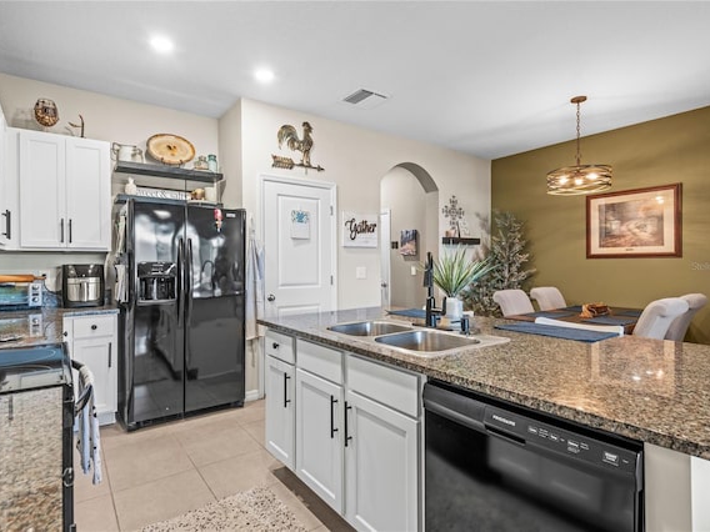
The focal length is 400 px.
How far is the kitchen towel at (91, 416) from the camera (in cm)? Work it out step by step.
Edges: (86, 366), (92, 482)
True size ≈ 34.6 cm
Size in pixels = √((92 − 86)² + (482 − 366)²) = 116 px
Distance from the camera = focal length × true size / size in pixels = 400 × 34.6 / 116 = 119.3 cm
